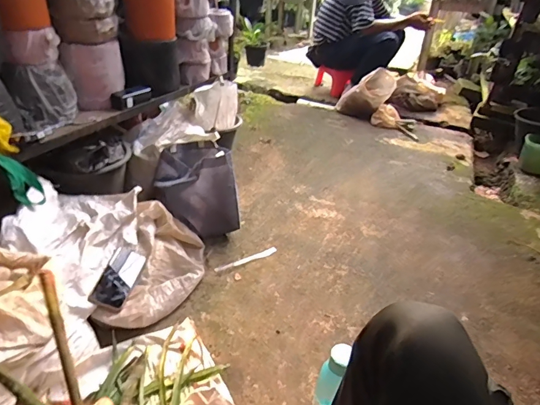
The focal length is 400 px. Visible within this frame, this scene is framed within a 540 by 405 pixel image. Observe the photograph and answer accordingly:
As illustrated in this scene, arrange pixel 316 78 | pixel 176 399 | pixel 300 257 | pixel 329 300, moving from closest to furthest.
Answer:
pixel 176 399
pixel 329 300
pixel 300 257
pixel 316 78

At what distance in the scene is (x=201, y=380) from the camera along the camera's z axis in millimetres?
853

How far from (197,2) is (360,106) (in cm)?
111.9

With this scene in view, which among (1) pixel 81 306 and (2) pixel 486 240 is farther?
(2) pixel 486 240

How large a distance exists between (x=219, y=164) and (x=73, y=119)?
0.442 m

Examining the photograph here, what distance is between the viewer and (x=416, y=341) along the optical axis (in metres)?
0.382

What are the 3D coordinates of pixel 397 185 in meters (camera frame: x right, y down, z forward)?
(0.533, -0.072, 1.658)

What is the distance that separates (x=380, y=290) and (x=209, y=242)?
53.0 cm

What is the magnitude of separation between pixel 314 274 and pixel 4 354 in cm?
75.5

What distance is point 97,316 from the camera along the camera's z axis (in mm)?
920

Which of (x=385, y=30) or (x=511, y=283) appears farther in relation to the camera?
(x=385, y=30)

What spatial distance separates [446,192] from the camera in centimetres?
162.8

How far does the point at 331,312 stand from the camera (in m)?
1.053

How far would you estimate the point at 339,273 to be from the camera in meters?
1.185

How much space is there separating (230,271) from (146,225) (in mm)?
265

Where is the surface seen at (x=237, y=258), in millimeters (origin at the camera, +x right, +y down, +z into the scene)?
(-96, 168, 1209)

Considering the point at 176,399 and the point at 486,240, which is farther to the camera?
the point at 486,240

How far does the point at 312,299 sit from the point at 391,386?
0.706 m

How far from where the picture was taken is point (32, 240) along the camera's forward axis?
3.026ft

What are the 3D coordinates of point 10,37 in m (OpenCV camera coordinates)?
(-0.666, -0.425, 1.063)

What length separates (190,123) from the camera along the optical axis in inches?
57.85

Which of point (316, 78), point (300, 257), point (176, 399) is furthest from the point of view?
point (316, 78)

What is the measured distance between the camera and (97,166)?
1168mm
